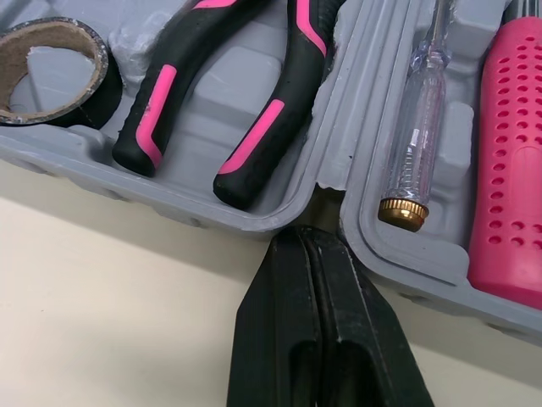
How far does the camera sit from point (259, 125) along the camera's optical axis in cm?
9.2

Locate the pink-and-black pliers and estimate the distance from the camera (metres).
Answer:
[278,129], 0.092 metres

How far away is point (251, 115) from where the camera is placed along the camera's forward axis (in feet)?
0.346

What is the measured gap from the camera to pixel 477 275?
0.085m

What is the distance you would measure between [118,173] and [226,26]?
0.063m

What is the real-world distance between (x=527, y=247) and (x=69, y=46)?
148 millimetres

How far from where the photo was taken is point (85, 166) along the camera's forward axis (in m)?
0.083

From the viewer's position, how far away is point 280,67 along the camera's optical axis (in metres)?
0.113

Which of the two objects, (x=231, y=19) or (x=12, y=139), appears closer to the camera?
(x=12, y=139)

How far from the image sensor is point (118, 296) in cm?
9.1

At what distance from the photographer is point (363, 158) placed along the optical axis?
9.0 centimetres

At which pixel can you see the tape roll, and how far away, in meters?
(52, 69), 0.103 meters

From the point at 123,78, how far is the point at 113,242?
0.053 metres

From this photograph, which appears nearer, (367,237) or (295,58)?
(367,237)

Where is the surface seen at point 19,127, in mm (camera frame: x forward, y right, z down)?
(89, -69, -20)

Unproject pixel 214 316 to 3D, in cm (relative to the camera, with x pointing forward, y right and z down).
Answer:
(9.1, -1.6, 3.1)

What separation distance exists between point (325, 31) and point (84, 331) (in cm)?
11.5

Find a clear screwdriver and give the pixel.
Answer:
(414, 127)

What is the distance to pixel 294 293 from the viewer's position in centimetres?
6.4
